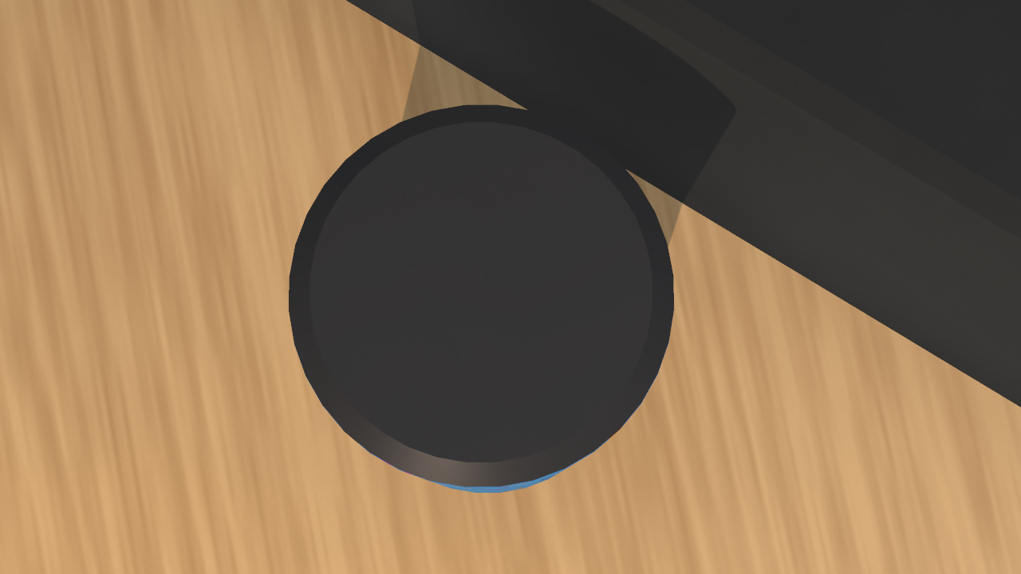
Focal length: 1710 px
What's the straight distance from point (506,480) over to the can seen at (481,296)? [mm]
31
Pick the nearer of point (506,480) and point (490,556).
point (506,480)
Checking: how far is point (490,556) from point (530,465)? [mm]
122
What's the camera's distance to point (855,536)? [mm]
404
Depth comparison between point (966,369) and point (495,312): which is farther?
point (966,369)
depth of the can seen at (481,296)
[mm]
288
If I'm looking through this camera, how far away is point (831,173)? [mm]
320
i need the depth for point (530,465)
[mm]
286
